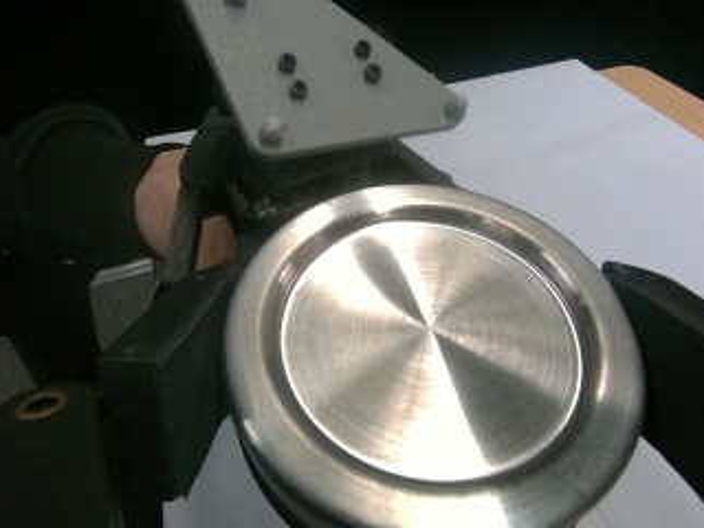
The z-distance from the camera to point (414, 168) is 17.5cm.
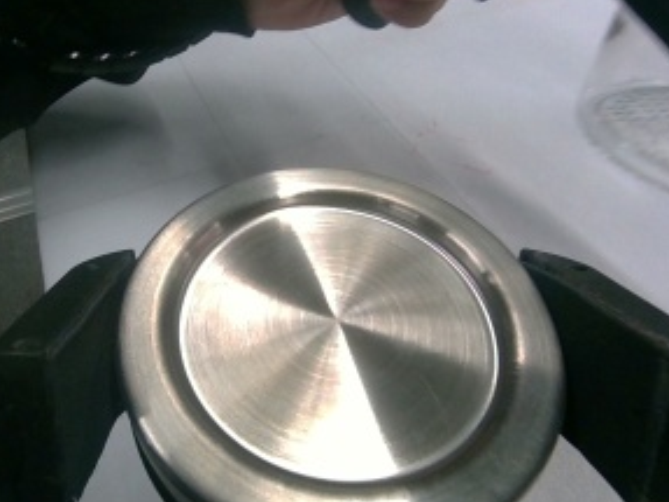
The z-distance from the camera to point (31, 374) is 5.8cm.
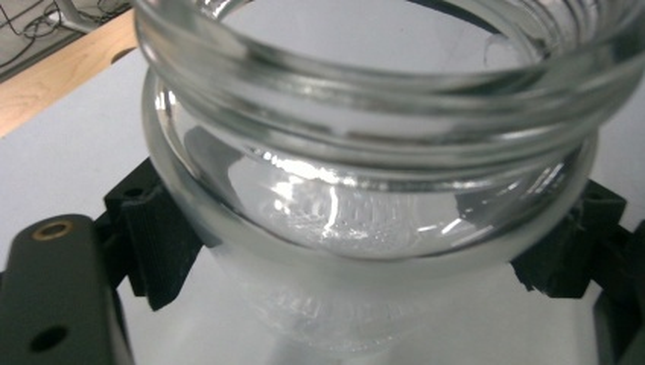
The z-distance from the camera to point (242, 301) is 18.8cm.
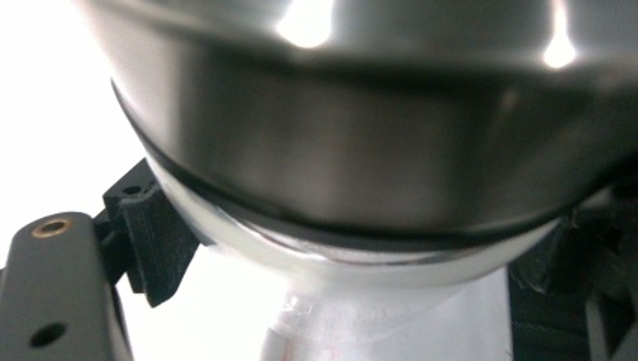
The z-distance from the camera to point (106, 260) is 6.9cm.
